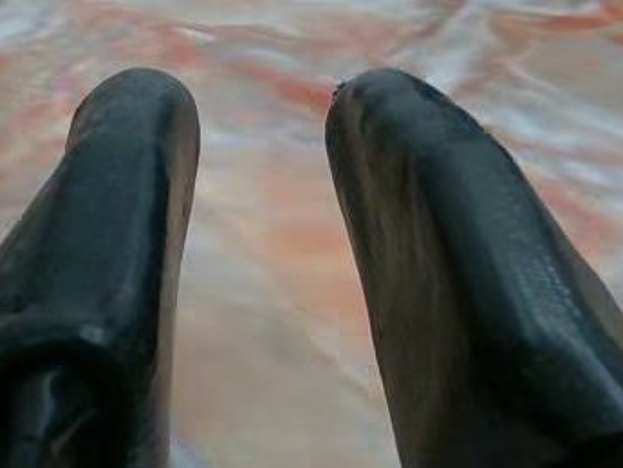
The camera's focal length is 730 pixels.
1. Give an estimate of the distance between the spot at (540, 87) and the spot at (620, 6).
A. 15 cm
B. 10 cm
A. 15 cm
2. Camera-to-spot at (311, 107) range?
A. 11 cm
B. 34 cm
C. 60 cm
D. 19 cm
B. 34 cm
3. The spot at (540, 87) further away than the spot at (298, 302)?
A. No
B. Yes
B. Yes
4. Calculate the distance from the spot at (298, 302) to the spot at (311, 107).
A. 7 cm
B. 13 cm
B. 13 cm
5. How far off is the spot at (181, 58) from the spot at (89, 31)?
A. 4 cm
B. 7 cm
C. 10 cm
B. 7 cm
